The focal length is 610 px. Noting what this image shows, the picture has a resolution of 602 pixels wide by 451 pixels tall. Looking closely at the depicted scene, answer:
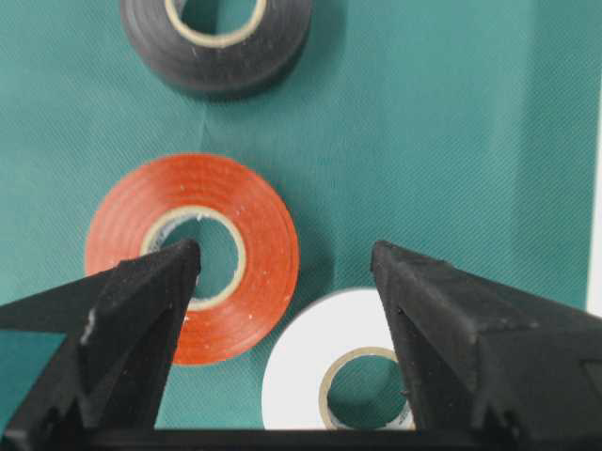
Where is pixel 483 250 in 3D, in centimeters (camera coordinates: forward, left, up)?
(23.1, -7.1, -0.6)

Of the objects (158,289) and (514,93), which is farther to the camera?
(514,93)

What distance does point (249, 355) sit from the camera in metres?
0.229

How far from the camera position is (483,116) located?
0.234 m

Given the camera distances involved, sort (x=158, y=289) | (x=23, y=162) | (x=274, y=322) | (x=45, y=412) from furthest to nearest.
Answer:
1. (x=23, y=162)
2. (x=274, y=322)
3. (x=158, y=289)
4. (x=45, y=412)

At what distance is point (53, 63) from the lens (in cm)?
23.7

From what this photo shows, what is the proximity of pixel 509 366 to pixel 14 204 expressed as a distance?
0.204 m

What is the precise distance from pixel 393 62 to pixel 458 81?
1.02 inches

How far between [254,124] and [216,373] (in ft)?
0.313

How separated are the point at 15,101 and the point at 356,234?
0.463ft

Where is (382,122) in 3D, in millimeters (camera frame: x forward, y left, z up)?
(234, -33, 43)

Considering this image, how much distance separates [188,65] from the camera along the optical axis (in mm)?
216

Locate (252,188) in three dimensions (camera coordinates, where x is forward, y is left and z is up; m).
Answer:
(0.214, 0.015, 0.016)

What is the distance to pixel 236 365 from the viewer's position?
0.751 feet

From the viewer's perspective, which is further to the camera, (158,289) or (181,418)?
(181,418)

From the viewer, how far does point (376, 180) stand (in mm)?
233

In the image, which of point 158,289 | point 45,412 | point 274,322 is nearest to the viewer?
point 45,412

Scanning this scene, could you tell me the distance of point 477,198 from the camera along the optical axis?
0.762 ft

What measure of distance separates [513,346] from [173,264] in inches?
2.85

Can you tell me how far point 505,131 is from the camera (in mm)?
234

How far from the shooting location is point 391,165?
23.3 centimetres

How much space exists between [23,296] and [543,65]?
0.217 metres

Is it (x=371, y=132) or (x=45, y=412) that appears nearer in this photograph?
(x=45, y=412)
